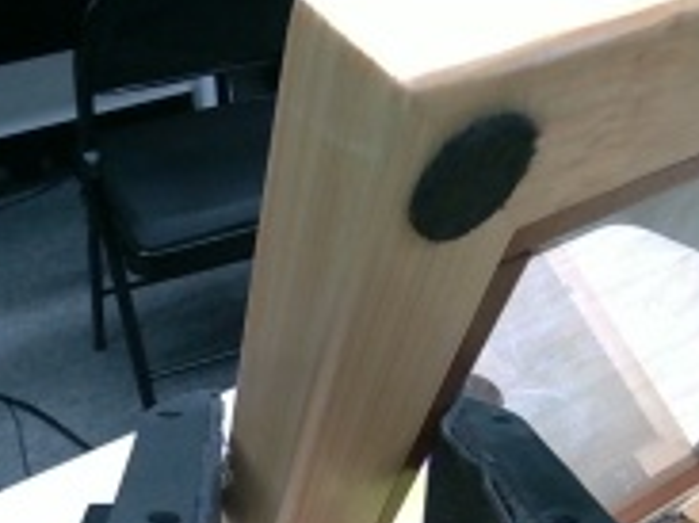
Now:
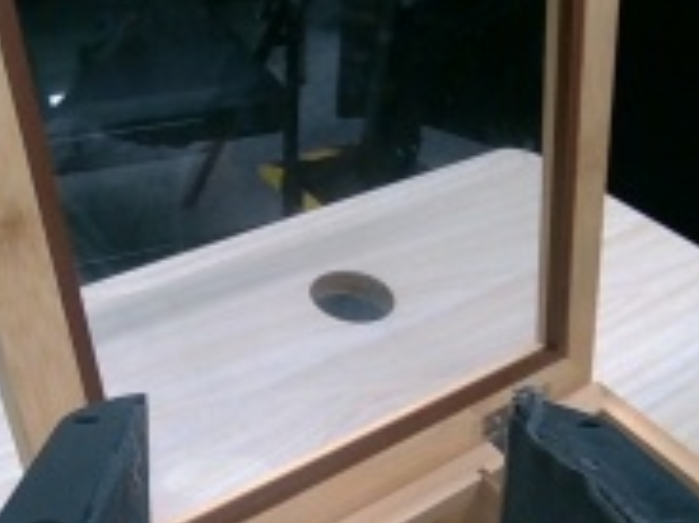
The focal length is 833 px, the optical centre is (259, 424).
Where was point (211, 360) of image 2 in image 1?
hidden
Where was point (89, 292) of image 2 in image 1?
hidden
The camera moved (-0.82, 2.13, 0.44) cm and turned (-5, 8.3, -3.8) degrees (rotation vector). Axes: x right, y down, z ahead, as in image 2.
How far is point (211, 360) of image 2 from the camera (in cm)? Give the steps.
Match in image 1: hidden, so can't triangulate
Estimated depth: about 23.6 cm
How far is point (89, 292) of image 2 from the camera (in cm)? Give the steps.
Match in image 1: hidden, so can't triangulate
Estimated depth: about 20.3 cm
